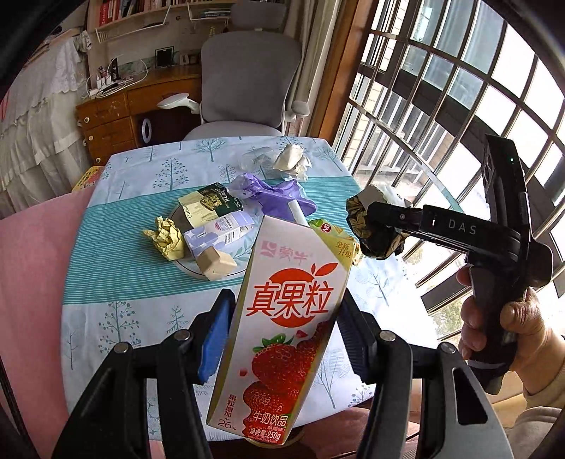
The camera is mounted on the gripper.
Camera distance of the surface at (444, 268), in millimeters? Answer in JSON. -> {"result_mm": 556}
Camera distance of the surface at (323, 201), in millimeters? Answer in JSON. -> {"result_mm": 456}
Camera distance of the surface at (221, 145), in millimeters? Answer in JSON. -> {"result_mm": 524}
Camera distance of the surface at (328, 273), in millimeters? Answer in JSON. -> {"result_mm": 103}
Camera distance of the surface at (413, 111), in millimeters? Answer in JSON. -> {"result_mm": 558}
Camera distance of the surface at (328, 350), in millimeters? Answer in JSON. -> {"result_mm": 278}
Camera-to-surface at (131, 161) range, in millimeters? Answer in JSON. -> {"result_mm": 445}
Tell me the distance between the surface at (413, 111) and the surface at (221, 145). Use millimeters. Answer in JSON. -> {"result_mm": 650}
